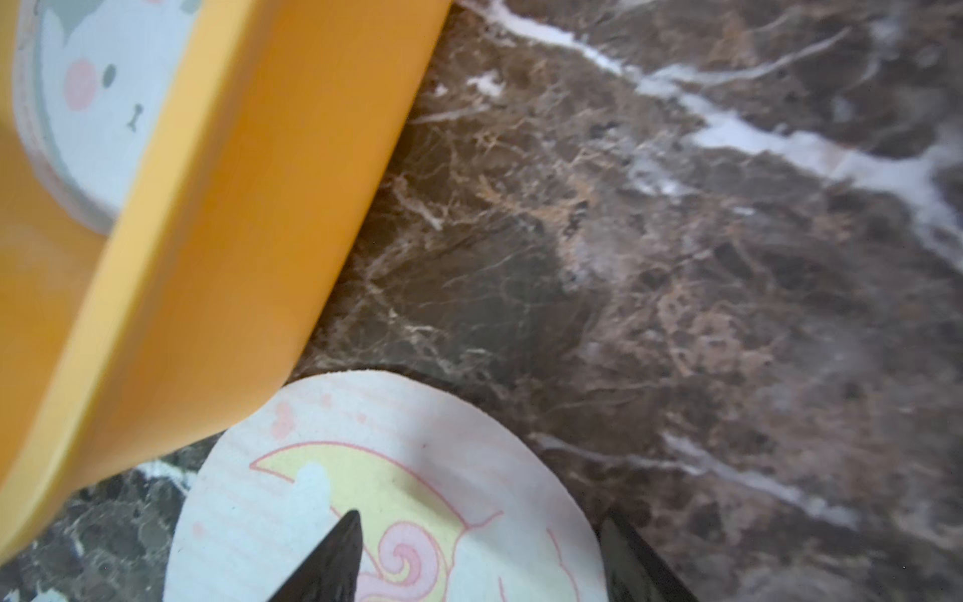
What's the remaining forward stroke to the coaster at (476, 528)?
5 millimeters.
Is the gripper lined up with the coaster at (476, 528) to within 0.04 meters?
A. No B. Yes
B
